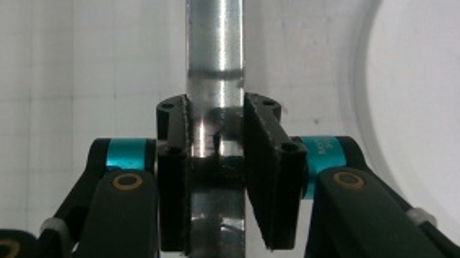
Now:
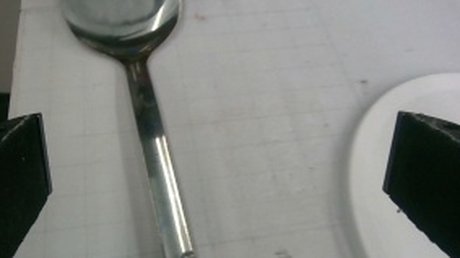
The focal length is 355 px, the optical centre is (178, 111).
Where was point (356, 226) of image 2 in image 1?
[366, 83]
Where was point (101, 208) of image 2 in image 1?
[88, 46]
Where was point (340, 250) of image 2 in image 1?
[342, 108]
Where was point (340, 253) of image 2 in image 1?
[341, 111]
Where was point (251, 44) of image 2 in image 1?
out of view
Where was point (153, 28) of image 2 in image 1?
out of view
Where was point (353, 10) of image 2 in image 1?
out of view
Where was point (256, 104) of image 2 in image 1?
out of view
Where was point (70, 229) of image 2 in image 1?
[55, 65]
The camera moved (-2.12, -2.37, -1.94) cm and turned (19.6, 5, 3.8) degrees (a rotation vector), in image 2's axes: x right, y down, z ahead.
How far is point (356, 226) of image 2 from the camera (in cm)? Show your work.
Same point in image 1: (366, 83)
Lens distortion: small
With the camera's turn undone = (366, 83) rotated by (-19.6, -5, -3.8) degrees = (334, 194)
Parallax in y = 194 - 226 = -32 px
Pixels from centre = 194 - 111 = 83 px
Depth = (focal length * move down - pixels from centre * move ahead) / parallax = (355 * (-2.37) - 83 * (-1.94)) / (-32) = (-841.35 - (-161.02)) / (-32) = -680.33 / (-32) = 21.3 cm
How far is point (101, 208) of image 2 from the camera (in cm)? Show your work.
Same point in image 1: (88, 46)
Lens distortion: small
With the camera's turn undone = (88, 46) rotated by (-19.6, -5, -3.8) degrees = (54, 176)
Parallax in x = 54 - 101 = -47 px
Pixels from centre = 54 - 178 = -124 px
Depth = (focal length * move right - pixels from centre * move ahead) / parallax = (355 * (-2.12) - (-124) * (-1.94)) / (-47) = (-752.6 - 240.56) / (-47) = -993.16 / (-47) = 21.1 cm
